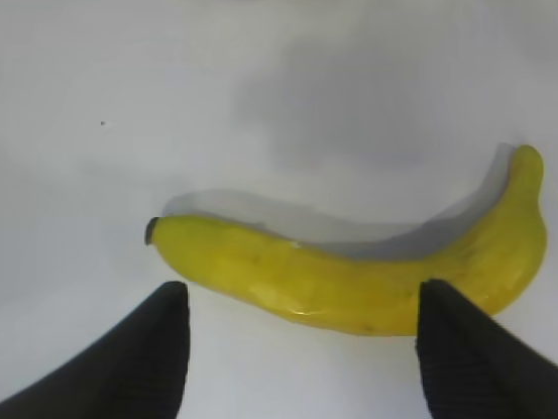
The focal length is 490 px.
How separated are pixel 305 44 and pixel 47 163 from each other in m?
0.15

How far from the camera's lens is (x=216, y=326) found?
0.25 meters

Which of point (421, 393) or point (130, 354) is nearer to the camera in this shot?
point (130, 354)

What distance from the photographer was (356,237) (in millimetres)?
256

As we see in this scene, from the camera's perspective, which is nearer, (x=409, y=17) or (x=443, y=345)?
(x=443, y=345)

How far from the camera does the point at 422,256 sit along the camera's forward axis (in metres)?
0.26

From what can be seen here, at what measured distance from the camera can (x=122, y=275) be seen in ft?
0.83

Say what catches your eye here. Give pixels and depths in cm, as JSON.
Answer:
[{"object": "banana", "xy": [355, 282], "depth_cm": 22.0}]

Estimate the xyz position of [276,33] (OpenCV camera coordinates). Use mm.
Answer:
(-1, -94, 261)

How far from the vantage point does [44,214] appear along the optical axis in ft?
0.84

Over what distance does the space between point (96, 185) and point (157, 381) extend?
178 millimetres

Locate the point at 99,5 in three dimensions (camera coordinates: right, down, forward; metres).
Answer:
(-0.094, -0.107, 0.261)

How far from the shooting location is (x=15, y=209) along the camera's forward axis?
25.6 cm

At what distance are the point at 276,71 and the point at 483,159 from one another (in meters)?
0.12

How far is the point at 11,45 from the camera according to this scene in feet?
0.85

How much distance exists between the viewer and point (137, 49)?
0.26 m

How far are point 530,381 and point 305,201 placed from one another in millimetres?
185

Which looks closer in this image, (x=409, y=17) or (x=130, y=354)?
(x=130, y=354)
